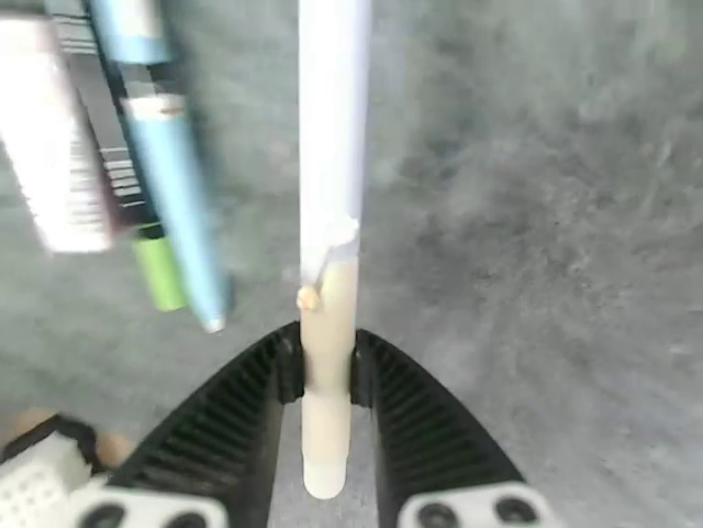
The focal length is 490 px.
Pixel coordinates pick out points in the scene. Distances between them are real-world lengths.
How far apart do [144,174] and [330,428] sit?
84 mm

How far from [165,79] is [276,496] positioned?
167mm

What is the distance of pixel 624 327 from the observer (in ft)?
0.52

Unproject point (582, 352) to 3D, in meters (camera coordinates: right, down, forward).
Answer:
(0.072, 0.029, 0.164)

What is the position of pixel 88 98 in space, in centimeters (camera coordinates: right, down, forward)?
(-6.9, -4.1, 12.4)

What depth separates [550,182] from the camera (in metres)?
0.14

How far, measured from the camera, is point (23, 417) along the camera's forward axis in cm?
19.7

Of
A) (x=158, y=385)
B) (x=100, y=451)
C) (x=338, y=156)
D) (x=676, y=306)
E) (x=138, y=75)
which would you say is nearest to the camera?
(x=338, y=156)

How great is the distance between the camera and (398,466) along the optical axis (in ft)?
0.29

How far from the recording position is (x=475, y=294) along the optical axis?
155 millimetres

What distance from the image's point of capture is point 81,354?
17.8cm

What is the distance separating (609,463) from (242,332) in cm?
14.6

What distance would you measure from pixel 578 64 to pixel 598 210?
0.133ft

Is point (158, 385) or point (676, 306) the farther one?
point (158, 385)

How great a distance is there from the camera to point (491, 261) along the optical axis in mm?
149

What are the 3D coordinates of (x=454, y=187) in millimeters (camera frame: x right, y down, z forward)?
(26, -21, 138)

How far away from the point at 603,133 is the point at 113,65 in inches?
4.85

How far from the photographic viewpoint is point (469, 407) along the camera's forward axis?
0.18 m

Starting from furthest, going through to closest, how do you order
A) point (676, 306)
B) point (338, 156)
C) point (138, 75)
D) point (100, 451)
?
1. point (100, 451)
2. point (676, 306)
3. point (138, 75)
4. point (338, 156)

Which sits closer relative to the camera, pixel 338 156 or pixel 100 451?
pixel 338 156

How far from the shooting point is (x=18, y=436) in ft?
0.67

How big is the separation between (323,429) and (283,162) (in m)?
0.07

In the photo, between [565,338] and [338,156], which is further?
[565,338]
